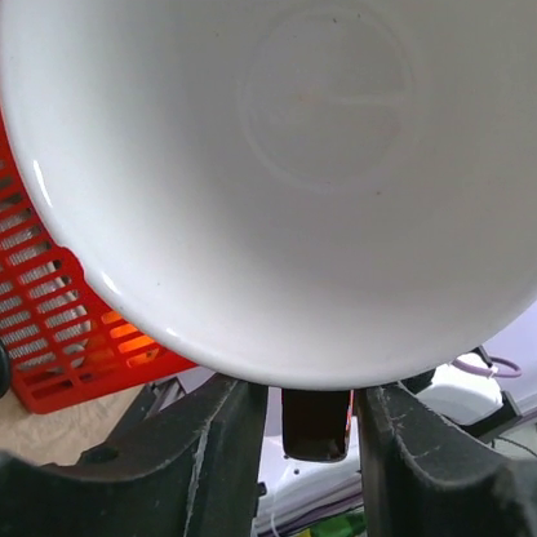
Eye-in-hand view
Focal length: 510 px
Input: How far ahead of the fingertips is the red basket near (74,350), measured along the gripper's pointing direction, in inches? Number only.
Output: 6.6
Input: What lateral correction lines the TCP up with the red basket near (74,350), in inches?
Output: 8.9 left
